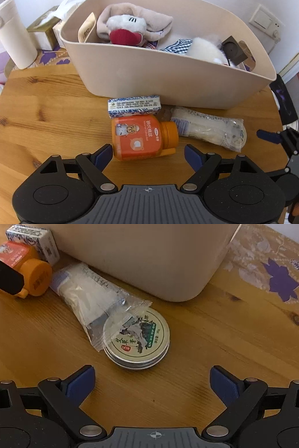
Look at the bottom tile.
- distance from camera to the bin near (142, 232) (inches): 6
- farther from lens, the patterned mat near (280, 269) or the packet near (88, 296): patterned mat
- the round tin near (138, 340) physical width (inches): 2
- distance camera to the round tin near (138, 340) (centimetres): 16
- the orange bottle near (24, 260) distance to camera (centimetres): 17
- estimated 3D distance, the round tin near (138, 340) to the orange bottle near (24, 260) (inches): 5
